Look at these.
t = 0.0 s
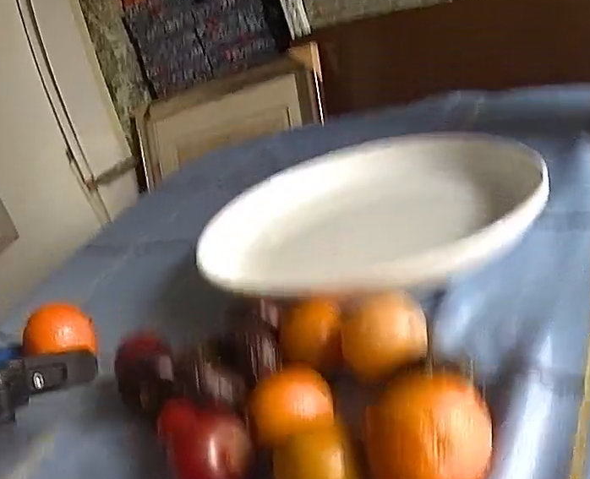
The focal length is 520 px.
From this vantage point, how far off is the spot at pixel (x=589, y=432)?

0.17m

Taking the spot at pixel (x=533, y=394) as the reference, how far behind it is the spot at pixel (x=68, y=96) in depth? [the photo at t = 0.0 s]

1.32m

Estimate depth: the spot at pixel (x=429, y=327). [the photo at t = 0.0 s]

0.27m

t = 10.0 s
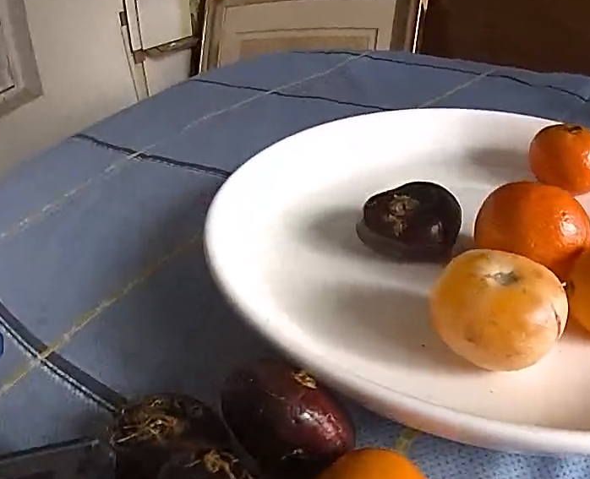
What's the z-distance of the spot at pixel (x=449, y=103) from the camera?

0.45m

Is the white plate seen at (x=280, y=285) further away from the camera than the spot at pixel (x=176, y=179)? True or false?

False

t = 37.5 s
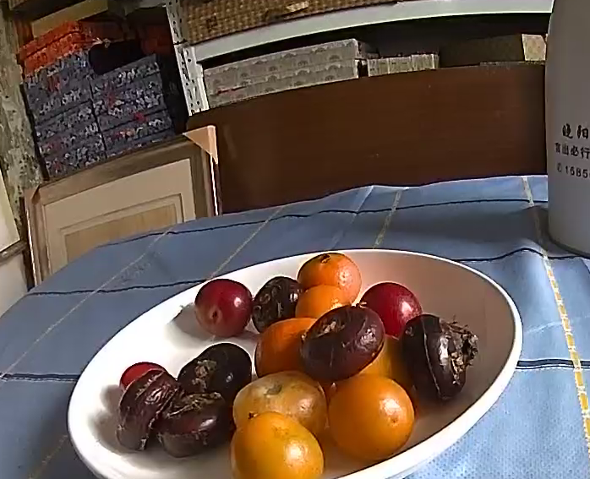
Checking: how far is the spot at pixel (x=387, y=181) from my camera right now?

1.24m

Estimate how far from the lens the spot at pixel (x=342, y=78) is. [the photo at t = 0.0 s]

1.37m

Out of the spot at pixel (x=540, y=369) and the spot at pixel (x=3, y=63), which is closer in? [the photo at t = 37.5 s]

The spot at pixel (x=540, y=369)

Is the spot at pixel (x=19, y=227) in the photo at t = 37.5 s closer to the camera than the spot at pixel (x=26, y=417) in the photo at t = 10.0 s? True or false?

False

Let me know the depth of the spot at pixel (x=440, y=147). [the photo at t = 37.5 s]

1.19m

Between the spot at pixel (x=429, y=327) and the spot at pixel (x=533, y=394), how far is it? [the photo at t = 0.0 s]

0.08m

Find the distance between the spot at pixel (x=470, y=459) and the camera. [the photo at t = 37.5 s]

0.21m

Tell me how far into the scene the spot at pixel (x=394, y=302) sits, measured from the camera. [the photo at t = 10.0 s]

0.20m

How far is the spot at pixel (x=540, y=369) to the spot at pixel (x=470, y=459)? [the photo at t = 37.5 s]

0.08m

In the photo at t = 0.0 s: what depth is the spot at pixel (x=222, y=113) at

1.51m

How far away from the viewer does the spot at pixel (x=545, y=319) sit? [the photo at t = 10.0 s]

0.14m

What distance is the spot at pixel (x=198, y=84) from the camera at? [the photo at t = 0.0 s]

1.63m

